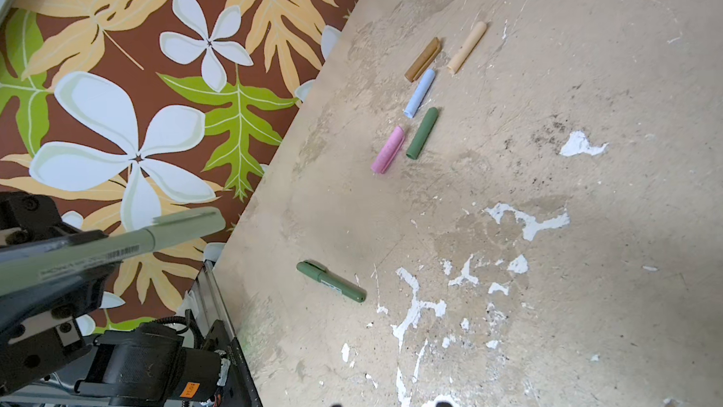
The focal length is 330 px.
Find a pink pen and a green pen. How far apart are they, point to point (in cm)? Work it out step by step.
Pink pen: at (397, 137), depth ≈ 39.1 cm
Green pen: at (310, 268), depth ≈ 41.6 cm
Offset in the image plane ≈ 18.5 cm
Depth offset = 41.6 − 39.1 = 2.5 cm
Total distance = √(offset in the image plane² + depth offset²) = √(18.5² + 2.5²) = 18.7 cm
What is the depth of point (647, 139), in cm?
22.2
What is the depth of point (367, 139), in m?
0.457
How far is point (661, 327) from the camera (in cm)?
18.3
